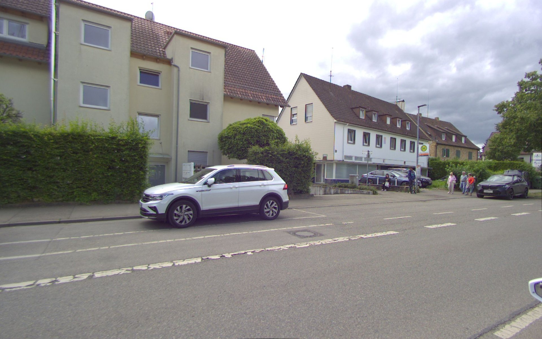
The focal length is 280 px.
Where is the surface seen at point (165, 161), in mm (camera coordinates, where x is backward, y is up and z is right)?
(-16040, 550, -6185)

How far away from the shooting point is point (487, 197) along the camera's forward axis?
60.0ft

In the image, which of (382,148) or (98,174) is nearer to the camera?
(98,174)

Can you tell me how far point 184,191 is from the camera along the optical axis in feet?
23.4

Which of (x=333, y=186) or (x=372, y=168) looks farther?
(x=372, y=168)

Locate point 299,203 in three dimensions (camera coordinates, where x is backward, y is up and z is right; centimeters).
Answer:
(-1223, -134, 117)

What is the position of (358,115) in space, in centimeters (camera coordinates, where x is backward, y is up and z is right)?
(-3093, 593, 951)

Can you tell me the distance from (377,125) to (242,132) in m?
22.6

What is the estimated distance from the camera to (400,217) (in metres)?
9.41

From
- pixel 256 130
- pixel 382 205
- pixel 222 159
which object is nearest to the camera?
pixel 382 205

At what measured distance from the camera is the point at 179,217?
712cm

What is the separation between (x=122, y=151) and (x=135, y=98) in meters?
6.00

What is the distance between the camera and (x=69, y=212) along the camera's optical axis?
8221 millimetres

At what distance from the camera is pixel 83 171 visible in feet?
31.9

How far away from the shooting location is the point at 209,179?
7.51m

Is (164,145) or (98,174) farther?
(164,145)

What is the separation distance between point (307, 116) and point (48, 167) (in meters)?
25.4

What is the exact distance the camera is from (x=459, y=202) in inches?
564

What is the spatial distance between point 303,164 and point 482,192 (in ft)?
44.7

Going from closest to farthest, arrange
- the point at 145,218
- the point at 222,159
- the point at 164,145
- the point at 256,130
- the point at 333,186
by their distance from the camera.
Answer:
1. the point at 145,218
2. the point at 256,130
3. the point at 164,145
4. the point at 222,159
5. the point at 333,186

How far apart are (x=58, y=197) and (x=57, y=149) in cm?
154

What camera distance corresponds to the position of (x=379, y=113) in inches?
1368

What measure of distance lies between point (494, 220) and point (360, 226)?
491 centimetres
